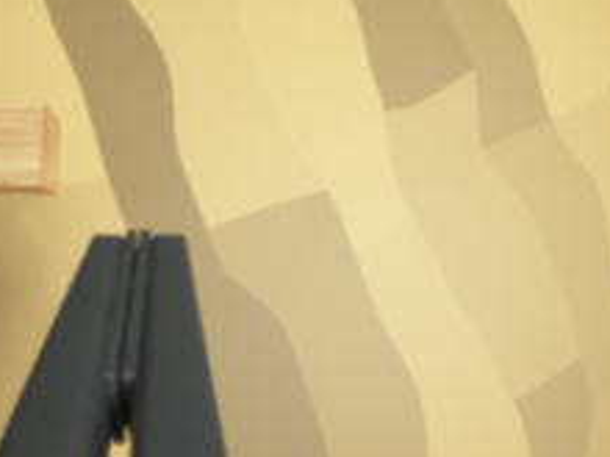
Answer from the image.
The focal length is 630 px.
1. The surface at column 51, row 34 or the block at pixel column 12, row 148, farther from camera?
the surface at column 51, row 34
2. Estimate depth: the surface at column 475, row 56. Measure in mm.
272mm
3. what is distance of the surface at column 314, row 234 to the camera
Measure in mm.
255mm
